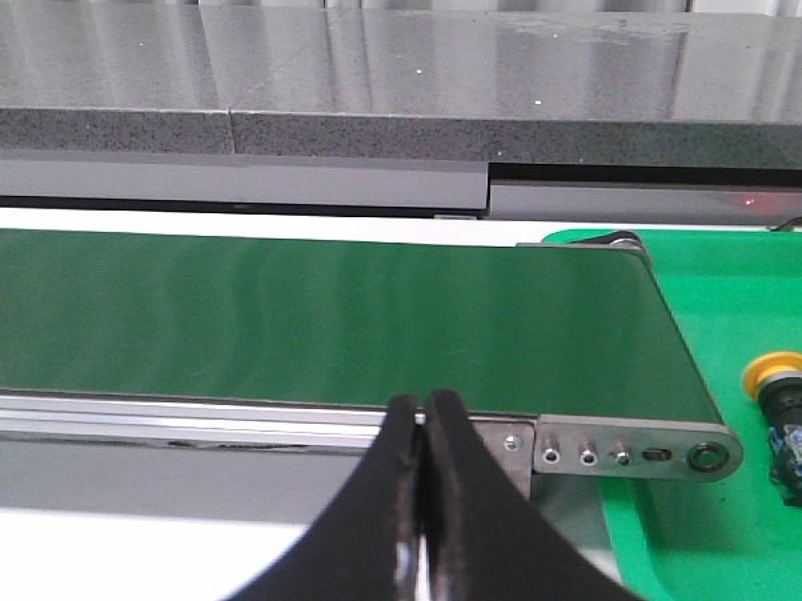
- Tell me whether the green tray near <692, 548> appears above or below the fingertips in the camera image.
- below
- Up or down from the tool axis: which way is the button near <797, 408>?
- down
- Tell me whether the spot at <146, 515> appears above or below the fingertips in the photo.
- below
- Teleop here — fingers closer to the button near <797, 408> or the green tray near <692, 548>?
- the green tray
